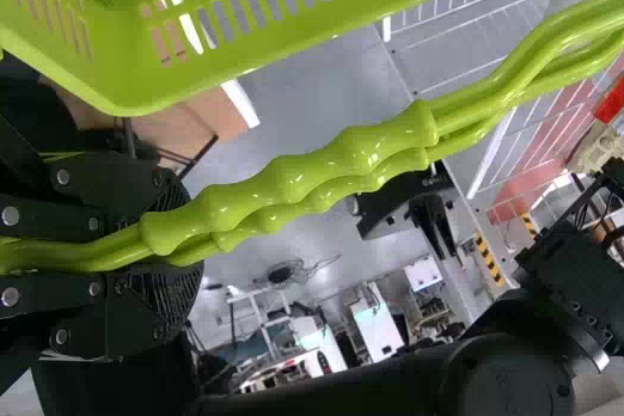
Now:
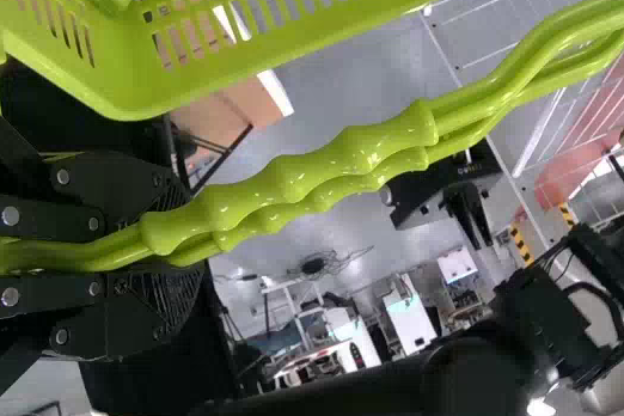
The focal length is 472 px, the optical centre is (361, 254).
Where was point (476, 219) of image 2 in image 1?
[440, 229]
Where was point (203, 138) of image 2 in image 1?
[167, 148]
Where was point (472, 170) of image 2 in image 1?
[437, 182]
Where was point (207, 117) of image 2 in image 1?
[171, 128]
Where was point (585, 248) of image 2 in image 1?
moved
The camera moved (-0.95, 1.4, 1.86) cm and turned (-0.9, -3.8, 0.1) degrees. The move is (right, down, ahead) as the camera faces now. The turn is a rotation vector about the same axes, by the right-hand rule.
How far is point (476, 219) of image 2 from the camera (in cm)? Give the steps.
Same point in image 1: (440, 229)
Lens distortion: small
With the camera's turn undone = (440, 229) rotated by (0.9, 3.8, -0.1) degrees = (473, 221)
Shift in x = 473 - 476 = -3 px, too small to triangulate
Estimated depth ≈ 264.1 cm
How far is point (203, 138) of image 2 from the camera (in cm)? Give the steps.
Same point in image 1: (167, 148)
Lens distortion: small
With the camera's turn undone = (167, 148) rotated by (0.9, 3.8, -0.1) degrees = (202, 143)
Shift in y = 143 - 138 = 5 px, too small to triangulate
Estimated depth ≈ 157.4 cm
